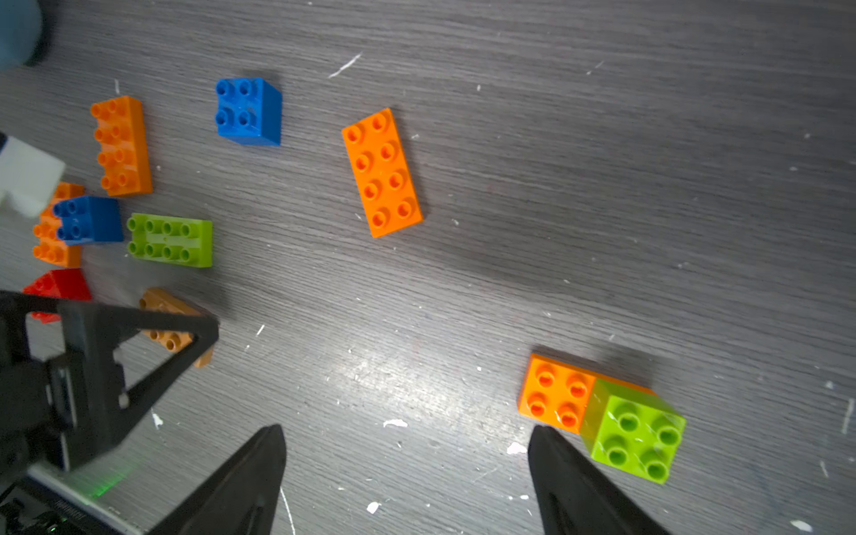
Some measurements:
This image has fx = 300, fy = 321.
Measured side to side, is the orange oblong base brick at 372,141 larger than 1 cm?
yes
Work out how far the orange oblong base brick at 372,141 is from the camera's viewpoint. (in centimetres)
17.4 cm or so.
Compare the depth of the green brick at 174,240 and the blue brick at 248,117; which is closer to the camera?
That would be the blue brick.
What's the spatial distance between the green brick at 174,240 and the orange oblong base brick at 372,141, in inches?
My estimate is 6.5 in.
